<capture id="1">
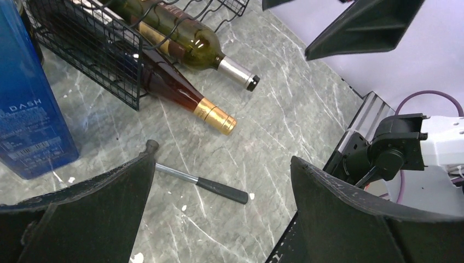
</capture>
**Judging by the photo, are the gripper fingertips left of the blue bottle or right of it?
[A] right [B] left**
[A]

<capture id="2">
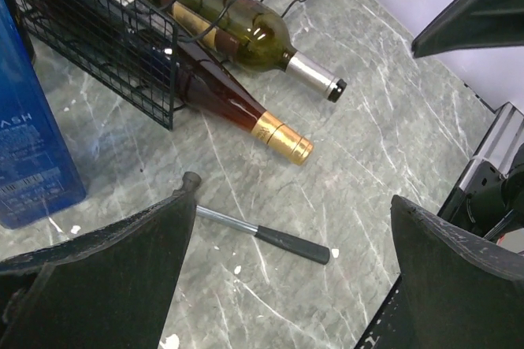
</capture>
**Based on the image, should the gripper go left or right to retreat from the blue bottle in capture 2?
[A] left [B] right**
[B]

